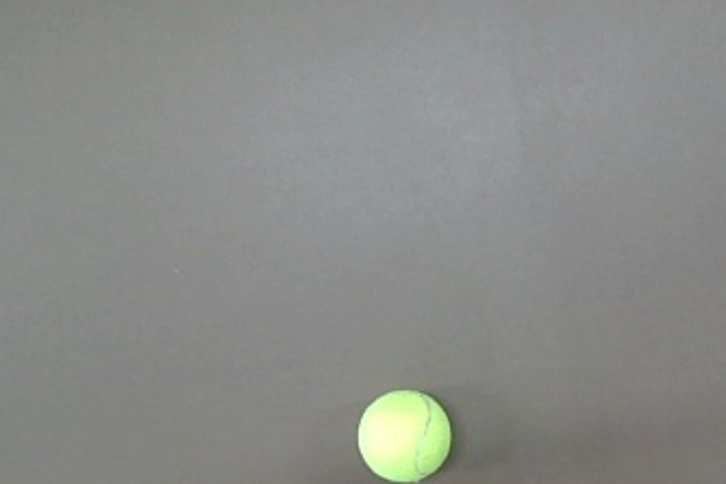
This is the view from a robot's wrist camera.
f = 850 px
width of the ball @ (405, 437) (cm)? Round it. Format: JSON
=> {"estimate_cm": 7}
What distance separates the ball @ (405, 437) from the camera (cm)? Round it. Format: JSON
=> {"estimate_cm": 58}
